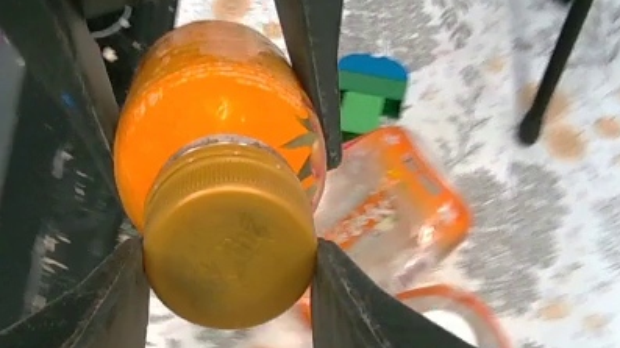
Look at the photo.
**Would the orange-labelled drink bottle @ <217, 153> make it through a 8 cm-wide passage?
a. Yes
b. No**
a

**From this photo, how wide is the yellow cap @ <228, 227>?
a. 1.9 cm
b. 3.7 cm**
b

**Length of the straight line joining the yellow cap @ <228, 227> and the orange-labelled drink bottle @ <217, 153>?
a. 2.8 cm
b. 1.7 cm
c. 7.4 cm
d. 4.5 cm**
b

